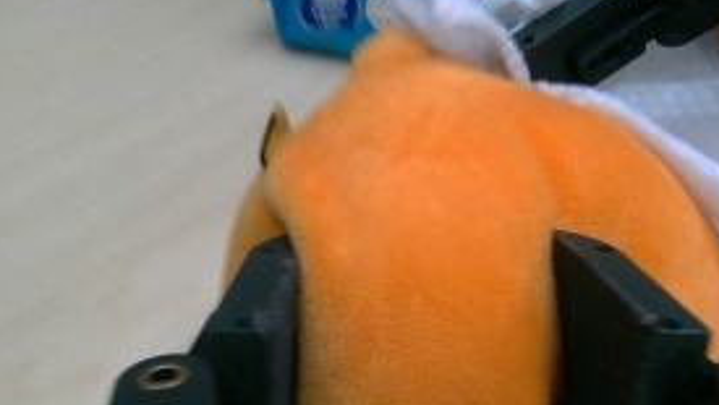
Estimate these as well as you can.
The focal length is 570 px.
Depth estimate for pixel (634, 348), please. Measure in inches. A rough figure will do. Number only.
3
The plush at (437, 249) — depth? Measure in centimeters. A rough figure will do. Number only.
9
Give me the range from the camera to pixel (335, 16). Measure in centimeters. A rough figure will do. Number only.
32
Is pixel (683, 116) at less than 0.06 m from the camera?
nope
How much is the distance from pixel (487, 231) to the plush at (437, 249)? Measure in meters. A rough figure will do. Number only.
0.01
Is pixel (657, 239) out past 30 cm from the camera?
nope
